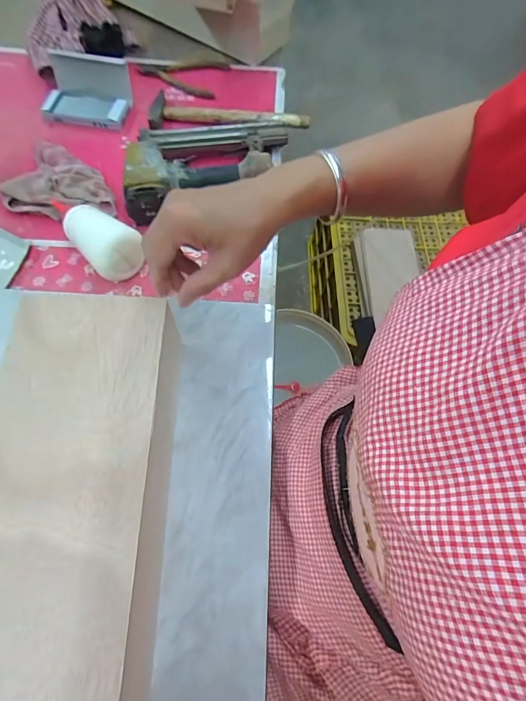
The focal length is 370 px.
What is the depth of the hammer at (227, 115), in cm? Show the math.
Edge pixels: (147, 117), (308, 116)
Physical span across the line of sight ≈ 25.2 cm
Span in the image = √((308 − 147)² + (117 − 116)²) = 161 px
Depth = focal length × physical span / span in the image = 370 × 25.2 / 161 = 57.9 cm
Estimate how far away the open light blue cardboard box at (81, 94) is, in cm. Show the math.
Edge pixels: (48, 94), (132, 105)
Physical span across the line of sight ≈ 13.1 cm
Span in the image = √((132 − 48)² + (105 − 94)²) = 85 px
Depth = focal length × physical span / span in the image = 370 × 13.1 / 85 = 57.0 cm
